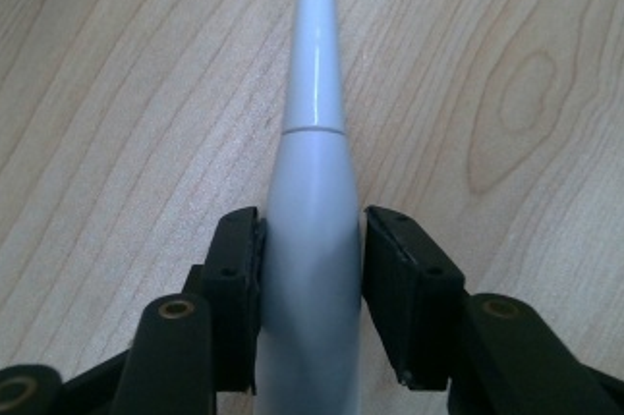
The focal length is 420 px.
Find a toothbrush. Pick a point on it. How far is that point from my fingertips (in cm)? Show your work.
Where the fingertips would meet: at (306, 242), depth ≈ 11.2 cm
Toothbrush: at (310, 238), depth ≈ 8.7 cm
Ahead = object depth - fingertip depth = 8.7 - 11.2 = -2.5 cm
Right of the fingertips ≈ -0.2 cm
Down from the fingertips ≈ -0.2 cm
Straight-line distance = √(ahead² + right² + down²) = √((-2.5)² + (-0.2)² + (-0.2)²) = 2.5 cm
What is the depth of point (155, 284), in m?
0.11
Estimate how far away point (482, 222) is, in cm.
11.2
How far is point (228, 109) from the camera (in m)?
0.11
